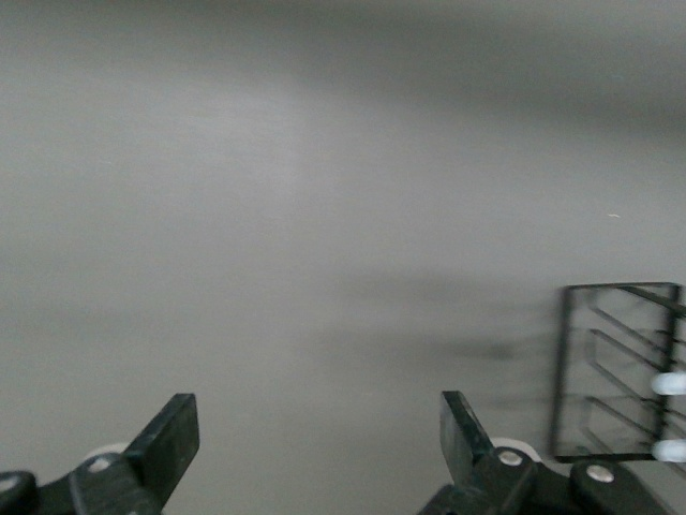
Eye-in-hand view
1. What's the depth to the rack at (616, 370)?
Looks like 19.9 inches.
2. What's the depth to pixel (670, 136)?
Looks like 18.1 inches.
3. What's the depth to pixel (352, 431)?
Looks like 20.5 inches.
